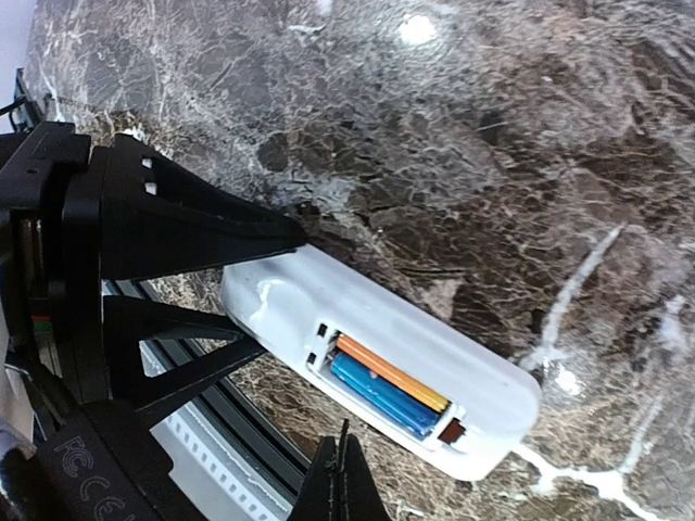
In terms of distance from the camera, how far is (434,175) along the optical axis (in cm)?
11.2

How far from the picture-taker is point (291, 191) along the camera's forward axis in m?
0.144

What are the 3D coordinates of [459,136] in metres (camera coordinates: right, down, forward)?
(0.037, -0.038, 0.104)

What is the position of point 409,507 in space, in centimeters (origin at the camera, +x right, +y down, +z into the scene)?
(3.6, 12.3, 15.5)

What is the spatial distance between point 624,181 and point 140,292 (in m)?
0.273

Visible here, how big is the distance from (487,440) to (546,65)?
0.115 meters

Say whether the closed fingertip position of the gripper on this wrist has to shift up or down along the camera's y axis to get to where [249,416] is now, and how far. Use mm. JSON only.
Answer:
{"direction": "down", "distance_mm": 40}

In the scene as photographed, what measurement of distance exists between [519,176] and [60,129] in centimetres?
14.0

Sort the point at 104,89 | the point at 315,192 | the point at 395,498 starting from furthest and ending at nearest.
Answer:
the point at 104,89
the point at 395,498
the point at 315,192

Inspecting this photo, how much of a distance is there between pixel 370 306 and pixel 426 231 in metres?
0.030

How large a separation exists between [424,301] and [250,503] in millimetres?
223

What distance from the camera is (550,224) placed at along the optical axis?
0.097 meters

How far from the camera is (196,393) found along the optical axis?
13.0 centimetres

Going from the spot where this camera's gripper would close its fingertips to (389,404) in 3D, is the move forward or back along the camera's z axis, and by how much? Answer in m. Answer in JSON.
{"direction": "forward", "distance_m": 0.025}

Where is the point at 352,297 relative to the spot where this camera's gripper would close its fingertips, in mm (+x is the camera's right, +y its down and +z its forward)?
(5, -40, 27)

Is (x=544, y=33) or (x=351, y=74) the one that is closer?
(x=544, y=33)

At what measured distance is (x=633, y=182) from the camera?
8.0cm

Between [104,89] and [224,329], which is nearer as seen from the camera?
[224,329]

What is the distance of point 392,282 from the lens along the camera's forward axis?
13.0 centimetres

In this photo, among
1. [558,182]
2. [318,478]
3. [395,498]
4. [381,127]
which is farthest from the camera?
[395,498]

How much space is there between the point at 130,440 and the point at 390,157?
4.22 inches

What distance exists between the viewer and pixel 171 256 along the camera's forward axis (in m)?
0.089

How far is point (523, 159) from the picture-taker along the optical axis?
0.096m

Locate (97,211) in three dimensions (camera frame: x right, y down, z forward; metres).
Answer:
(-0.052, -0.011, 0.069)

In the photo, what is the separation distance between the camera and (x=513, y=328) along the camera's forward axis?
0.110 metres

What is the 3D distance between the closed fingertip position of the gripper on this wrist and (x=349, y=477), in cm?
2.4

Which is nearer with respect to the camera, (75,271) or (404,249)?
(75,271)
